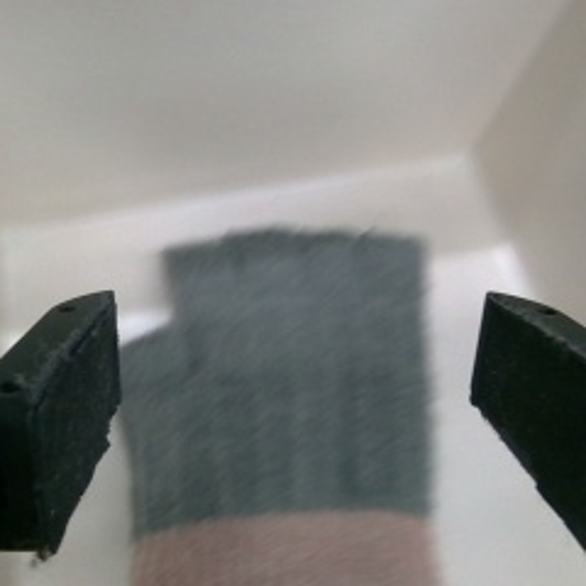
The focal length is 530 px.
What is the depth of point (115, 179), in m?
0.215
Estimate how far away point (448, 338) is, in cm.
20.8
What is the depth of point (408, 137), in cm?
21.6
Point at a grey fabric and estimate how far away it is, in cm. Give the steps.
Position in the image: (274, 421)
Opposite edges: (268, 233), (279, 511)
Size in pixels = √((279 - 268)² + (511 - 233)²) = 278 px
Actual size ≈ 10.8 cm
Depth = focal length × actual size / size in pixels = 530 × 10.8 / 278 = 20.6 cm
